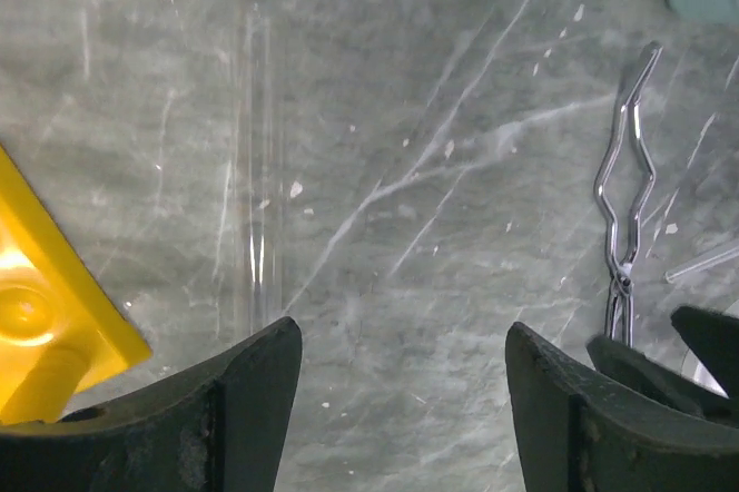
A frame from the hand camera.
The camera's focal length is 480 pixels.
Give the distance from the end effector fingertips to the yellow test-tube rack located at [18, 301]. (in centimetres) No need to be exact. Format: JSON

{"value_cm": 13}

